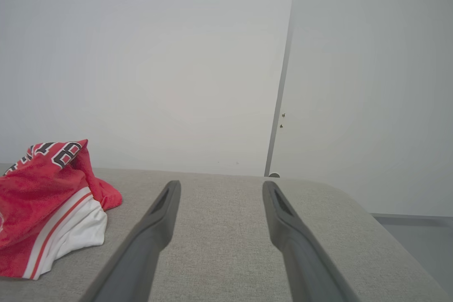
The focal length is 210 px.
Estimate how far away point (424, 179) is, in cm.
78.0
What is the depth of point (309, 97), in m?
0.672
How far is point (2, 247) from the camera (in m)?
0.194
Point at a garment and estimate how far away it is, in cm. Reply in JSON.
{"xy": [37, 218], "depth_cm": 21.8}
